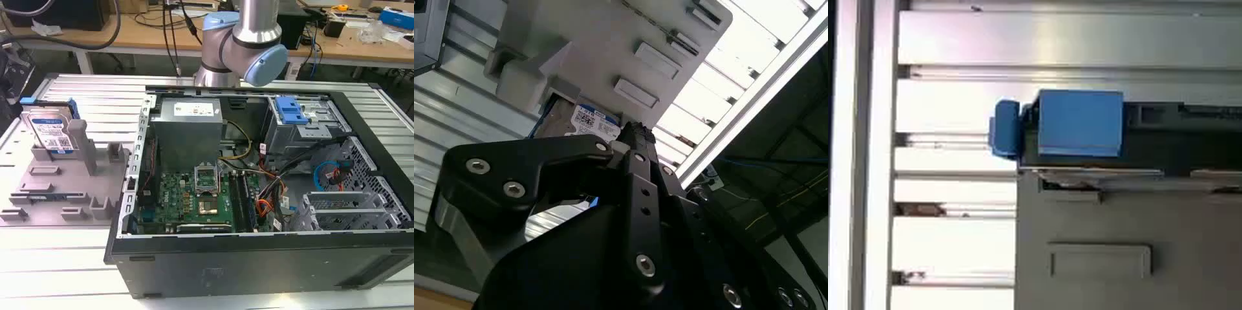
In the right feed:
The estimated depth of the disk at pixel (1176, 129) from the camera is 0.19 m.
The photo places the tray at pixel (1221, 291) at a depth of 0.32 m.
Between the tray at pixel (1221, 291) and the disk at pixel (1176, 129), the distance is 0.17 m.
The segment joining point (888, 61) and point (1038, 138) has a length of 0.20 m.
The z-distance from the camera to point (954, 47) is 0.36 m.
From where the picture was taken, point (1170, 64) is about 0.34 m away.
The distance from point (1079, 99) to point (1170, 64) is 0.17 m.
